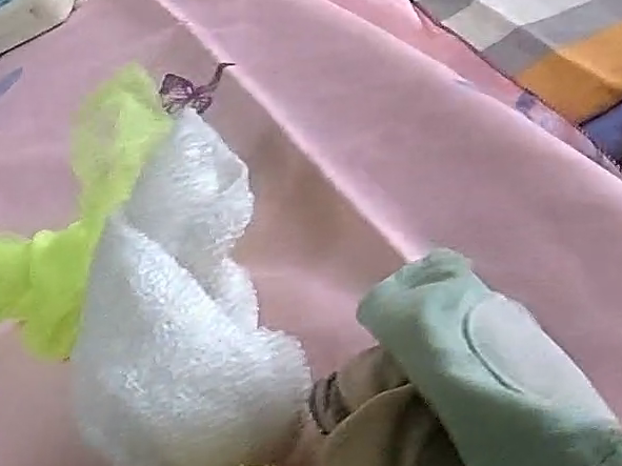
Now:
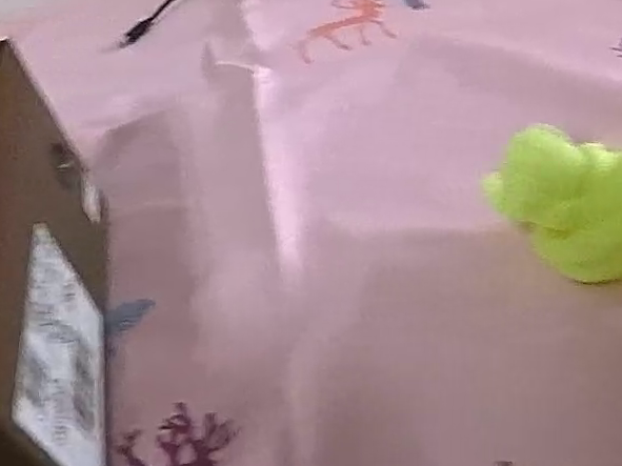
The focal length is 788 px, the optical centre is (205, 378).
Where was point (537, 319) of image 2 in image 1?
[31, 405]
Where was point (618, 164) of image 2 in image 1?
[54, 243]
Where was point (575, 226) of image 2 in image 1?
[35, 313]
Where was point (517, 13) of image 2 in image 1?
[66, 112]
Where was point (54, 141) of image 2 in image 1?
out of view
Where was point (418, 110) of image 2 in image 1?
out of view
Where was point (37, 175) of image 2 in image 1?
out of view
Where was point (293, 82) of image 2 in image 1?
out of view
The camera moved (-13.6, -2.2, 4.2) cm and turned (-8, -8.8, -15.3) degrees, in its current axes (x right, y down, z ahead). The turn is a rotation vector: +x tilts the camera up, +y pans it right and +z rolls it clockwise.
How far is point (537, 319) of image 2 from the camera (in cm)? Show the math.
Same point in image 1: (31, 405)
Lens distortion: too large to triangulate
Estimated depth ≈ 26.5 cm
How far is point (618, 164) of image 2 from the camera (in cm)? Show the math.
Same point in image 1: (54, 243)
Lens distortion: too large to triangulate
Estimated depth ≈ 23.7 cm
